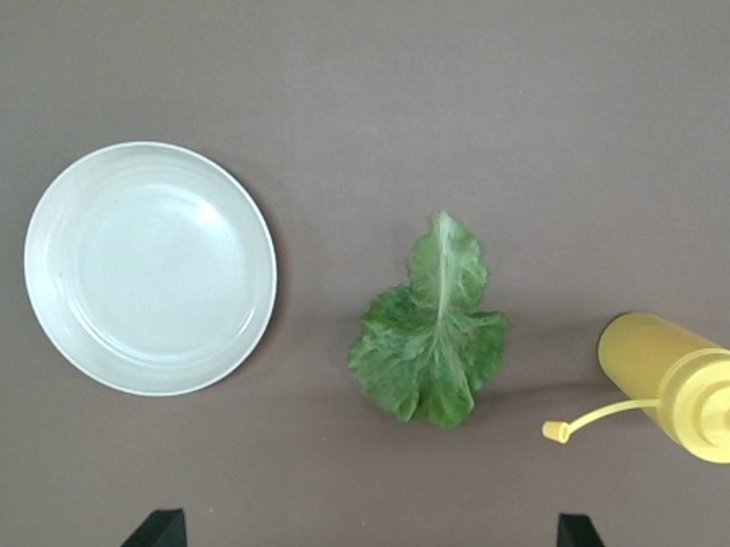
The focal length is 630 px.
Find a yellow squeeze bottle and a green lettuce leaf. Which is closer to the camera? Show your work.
Yellow squeeze bottle: pixel (711, 399), depth ≈ 34.4 cm
Green lettuce leaf: pixel (424, 354), depth ≈ 49.9 cm
Compare the depths: 34.4 < 49.9
Closer to the camera: yellow squeeze bottle
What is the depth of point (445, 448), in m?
0.530
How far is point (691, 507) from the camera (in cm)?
53.2
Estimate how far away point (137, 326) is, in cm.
51.1
